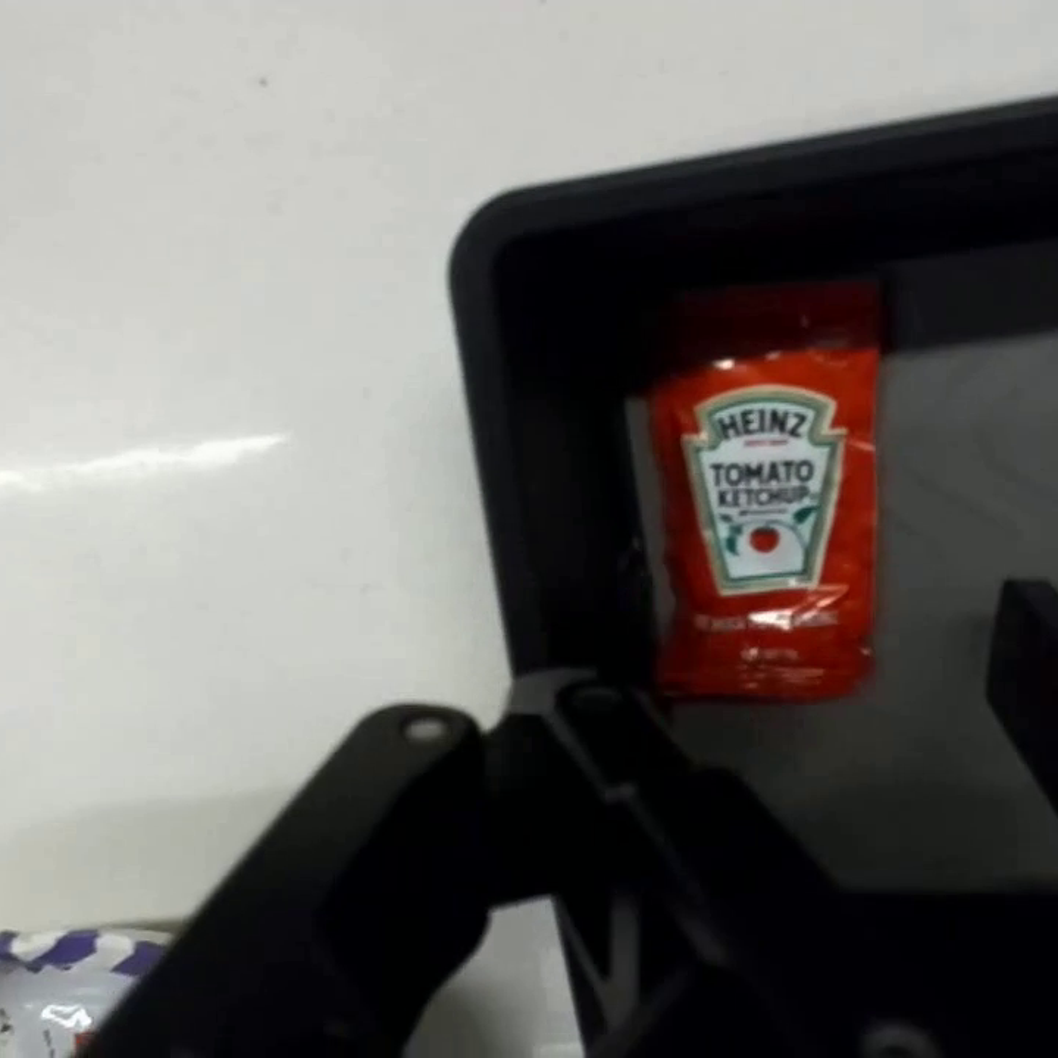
| gripper opening for the orange-red Heinz ketchup packet located at (764,398) | 3.6 cm. |
| the orange-red Heinz ketchup packet located at (764,398) longest dimension | 7.1 cm. |
